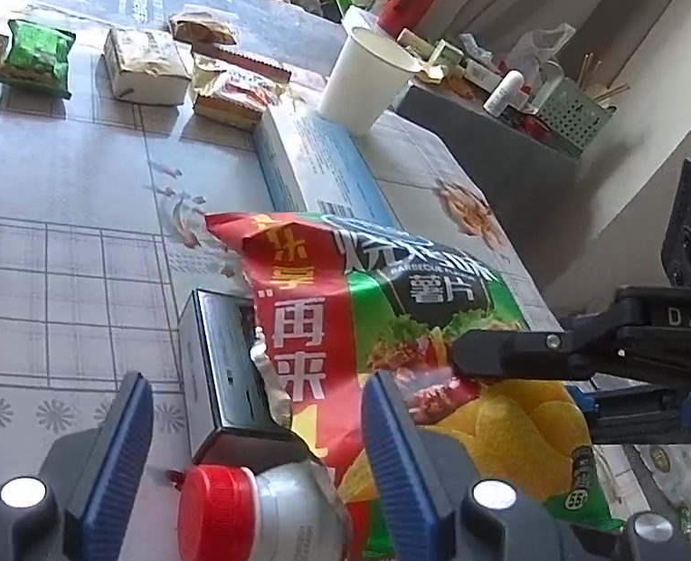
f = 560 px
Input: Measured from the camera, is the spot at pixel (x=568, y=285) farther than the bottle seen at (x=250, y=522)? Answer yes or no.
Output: yes
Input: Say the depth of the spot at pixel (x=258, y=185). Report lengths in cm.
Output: 37.7 cm
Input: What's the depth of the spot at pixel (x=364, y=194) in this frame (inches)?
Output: 14.9 in
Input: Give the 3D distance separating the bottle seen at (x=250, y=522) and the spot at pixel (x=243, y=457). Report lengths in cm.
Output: 4.3 cm
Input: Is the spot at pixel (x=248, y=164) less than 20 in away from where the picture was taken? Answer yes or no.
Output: yes
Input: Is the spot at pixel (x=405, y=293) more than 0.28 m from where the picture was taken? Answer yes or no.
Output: no
